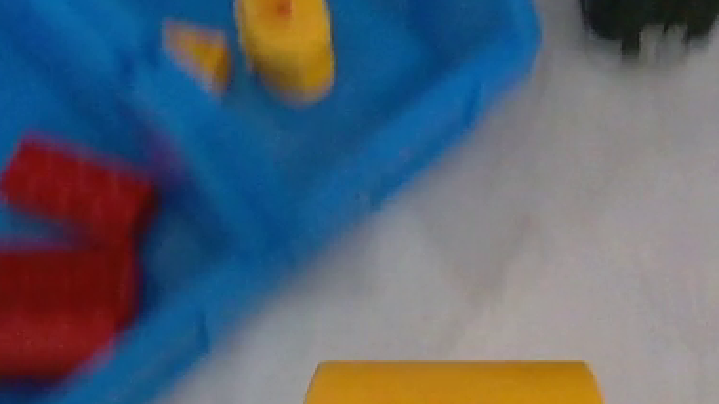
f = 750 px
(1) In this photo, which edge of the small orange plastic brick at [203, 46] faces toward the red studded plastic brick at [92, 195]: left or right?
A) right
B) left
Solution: B)
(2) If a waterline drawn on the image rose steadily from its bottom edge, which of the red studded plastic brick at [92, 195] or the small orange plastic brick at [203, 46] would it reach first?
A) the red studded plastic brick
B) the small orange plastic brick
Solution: A)
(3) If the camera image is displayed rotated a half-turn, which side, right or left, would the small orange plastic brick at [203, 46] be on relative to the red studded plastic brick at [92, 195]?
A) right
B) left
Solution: B)
